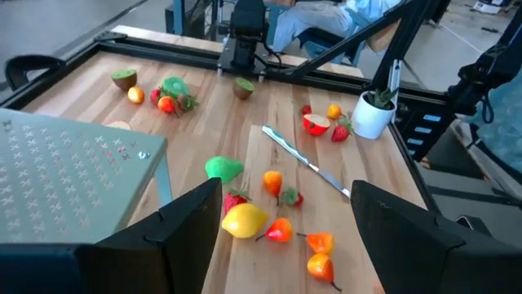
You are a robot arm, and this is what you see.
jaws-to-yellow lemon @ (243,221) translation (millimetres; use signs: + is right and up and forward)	[-35, -143, 183]
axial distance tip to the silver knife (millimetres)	391
